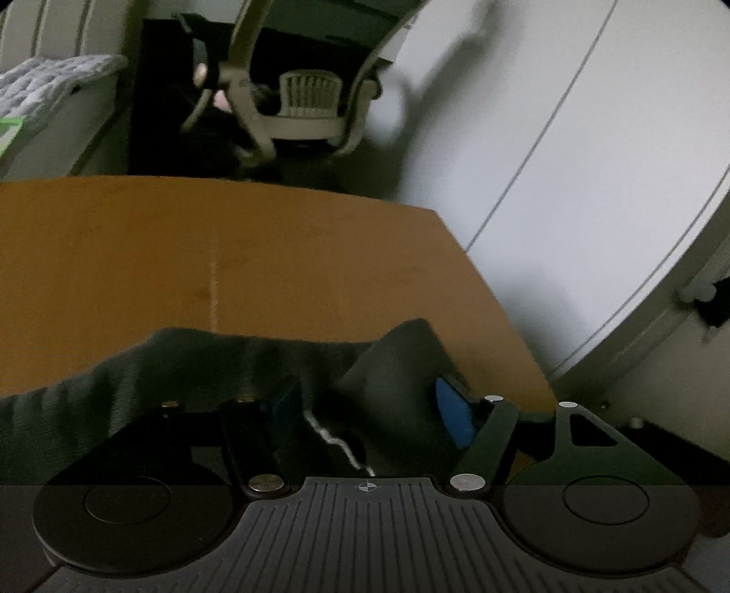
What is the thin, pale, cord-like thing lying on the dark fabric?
It looks like a drawstring.
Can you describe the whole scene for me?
A dark garment with a pale cord lies on an orange-brown table, with the gripper's black jaws in front of it. Behind the table are part of a beige chair and a large white panel or wall. The room looks rather dim.
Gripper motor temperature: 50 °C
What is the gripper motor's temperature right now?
50 °C
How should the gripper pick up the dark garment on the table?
Pinch a raised fold and lift slowly.
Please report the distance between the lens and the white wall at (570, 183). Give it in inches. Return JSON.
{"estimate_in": 22.3}
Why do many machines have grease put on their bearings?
Grease reduces friction and wear, so the parts turn smoothly and last longer.
